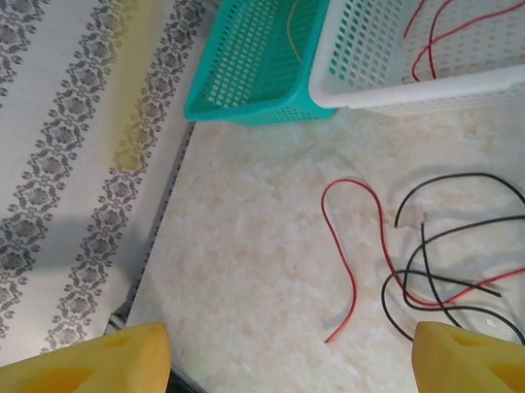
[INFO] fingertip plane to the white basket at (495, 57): 33.6 centimeters
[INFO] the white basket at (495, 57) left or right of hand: right
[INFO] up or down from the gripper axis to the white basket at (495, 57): up
